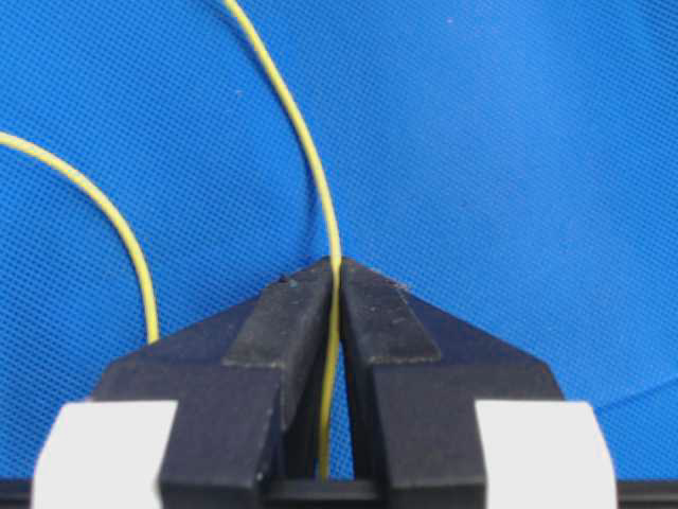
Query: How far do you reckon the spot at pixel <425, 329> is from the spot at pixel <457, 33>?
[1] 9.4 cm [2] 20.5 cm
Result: [1] 9.4 cm
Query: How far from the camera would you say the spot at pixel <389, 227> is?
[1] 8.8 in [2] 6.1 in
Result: [2] 6.1 in
